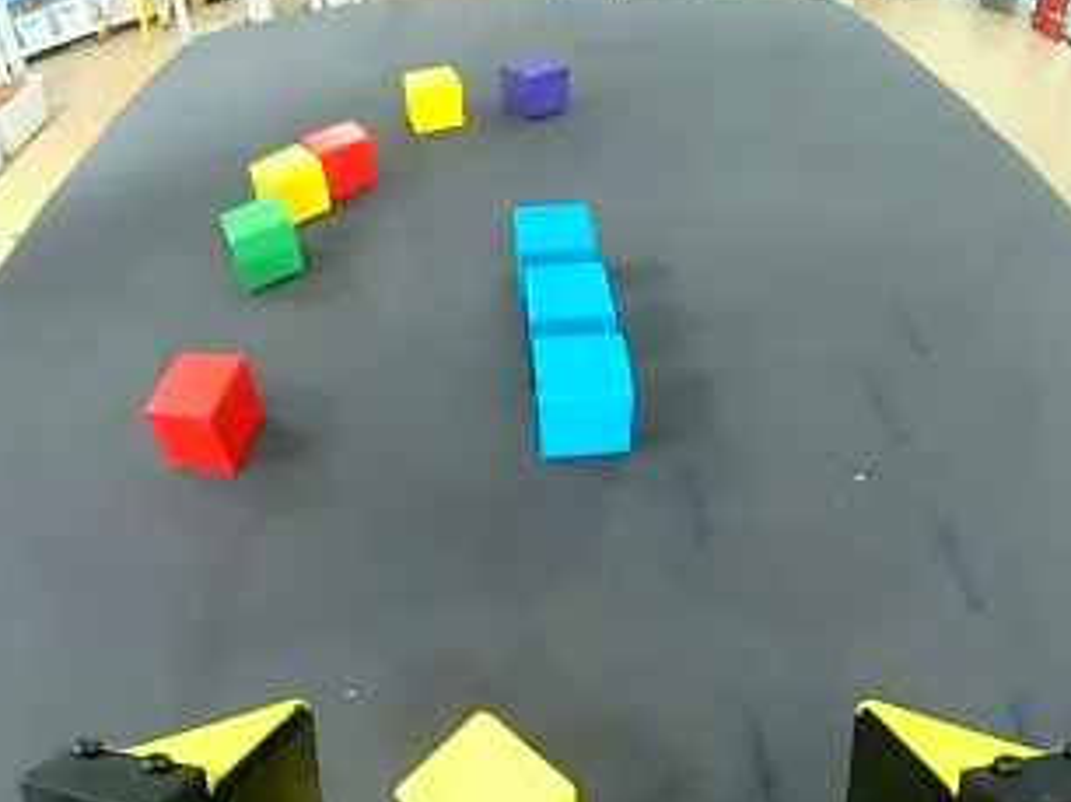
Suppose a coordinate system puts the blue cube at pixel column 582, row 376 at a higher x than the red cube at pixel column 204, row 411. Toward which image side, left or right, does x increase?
right
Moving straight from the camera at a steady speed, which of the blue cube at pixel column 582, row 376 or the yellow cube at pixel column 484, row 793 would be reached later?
the blue cube
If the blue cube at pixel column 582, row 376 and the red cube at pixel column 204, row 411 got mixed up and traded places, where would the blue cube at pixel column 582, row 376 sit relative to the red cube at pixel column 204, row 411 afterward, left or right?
left
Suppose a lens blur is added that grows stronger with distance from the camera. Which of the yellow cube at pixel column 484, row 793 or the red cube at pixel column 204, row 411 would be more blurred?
the red cube
